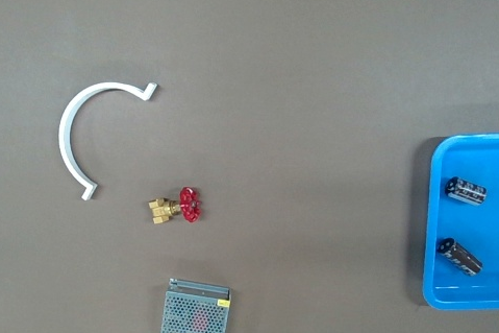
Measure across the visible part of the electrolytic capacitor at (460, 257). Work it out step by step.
True size ~ 7.0 cm
Endpoints: (441, 241), (477, 272)
Apparent size = sqrt((477 - 441)**2 + (272 - 241)**2) = 48 px
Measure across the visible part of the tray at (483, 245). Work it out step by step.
True size ~ 26.2 cm
Endpoints: (483, 135), (483, 308)
Apparent size = 308 - 135 = 173 px
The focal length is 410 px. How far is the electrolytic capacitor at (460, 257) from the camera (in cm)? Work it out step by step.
Distance from the camera = focal length * true size / apparent size = 410 * 7.0 / 48 = 59.8 cm
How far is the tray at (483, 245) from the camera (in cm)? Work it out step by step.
Distance from the camera = focal length * true size / apparent size = 410 * 26.2 / 173 = 62.1 cm
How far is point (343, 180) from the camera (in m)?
0.612
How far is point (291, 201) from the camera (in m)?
0.621
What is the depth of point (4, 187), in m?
0.629
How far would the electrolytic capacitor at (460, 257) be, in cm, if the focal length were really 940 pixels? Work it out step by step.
Distance from the camera = focal length * true size / apparent size = 940 * 7.0 / 48 = 137.1 cm
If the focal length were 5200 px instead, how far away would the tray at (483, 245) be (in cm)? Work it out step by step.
Distance from the camera = focal length * true size / apparent size = 5200 * 26.2 / 173 = 787.5 cm
